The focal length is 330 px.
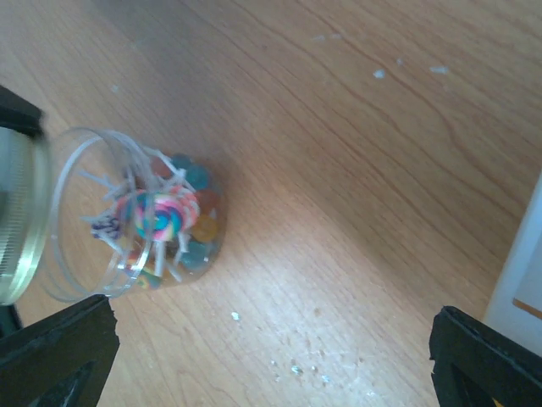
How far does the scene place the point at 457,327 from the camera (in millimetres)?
83

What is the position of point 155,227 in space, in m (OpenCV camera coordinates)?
(-0.052, 0.011, 0.149)

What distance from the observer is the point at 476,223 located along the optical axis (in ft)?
0.42

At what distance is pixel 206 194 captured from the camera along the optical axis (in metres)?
0.18

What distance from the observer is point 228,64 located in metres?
0.19

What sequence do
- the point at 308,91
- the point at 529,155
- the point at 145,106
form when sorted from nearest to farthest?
the point at 529,155
the point at 308,91
the point at 145,106

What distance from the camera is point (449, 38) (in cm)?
13.5

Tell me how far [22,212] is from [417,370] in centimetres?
16.4

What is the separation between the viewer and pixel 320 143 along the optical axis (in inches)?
6.34

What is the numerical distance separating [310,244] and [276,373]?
6.8 centimetres

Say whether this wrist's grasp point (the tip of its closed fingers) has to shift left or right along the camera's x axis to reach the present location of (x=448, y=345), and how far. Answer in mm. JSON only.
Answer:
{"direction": "right", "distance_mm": 46}

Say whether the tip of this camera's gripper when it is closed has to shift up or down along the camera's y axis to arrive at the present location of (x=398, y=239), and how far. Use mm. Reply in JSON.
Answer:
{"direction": "up", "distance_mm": 18}

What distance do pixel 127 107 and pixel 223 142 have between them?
0.09 metres

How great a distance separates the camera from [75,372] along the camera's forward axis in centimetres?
8.0

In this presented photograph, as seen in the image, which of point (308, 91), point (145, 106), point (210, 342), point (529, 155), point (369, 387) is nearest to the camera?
point (529, 155)

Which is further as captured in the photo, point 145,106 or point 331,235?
point 145,106

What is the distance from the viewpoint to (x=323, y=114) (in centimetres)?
16.1

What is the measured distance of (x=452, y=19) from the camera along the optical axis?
0.14 metres

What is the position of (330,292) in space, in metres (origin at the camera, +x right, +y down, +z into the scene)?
(0.028, 0.042, 0.154)

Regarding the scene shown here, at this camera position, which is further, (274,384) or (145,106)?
(145,106)

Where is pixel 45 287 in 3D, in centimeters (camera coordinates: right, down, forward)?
(-18.1, 6.8, 26.3)

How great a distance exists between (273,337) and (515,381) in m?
0.12

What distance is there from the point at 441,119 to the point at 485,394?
0.328ft

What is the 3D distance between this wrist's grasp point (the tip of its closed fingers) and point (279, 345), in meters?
0.08

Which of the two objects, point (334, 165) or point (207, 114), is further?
point (207, 114)

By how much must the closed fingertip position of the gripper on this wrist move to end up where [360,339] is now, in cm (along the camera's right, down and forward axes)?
(3.8, 2.7, 5.1)

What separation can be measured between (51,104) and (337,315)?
0.957 ft
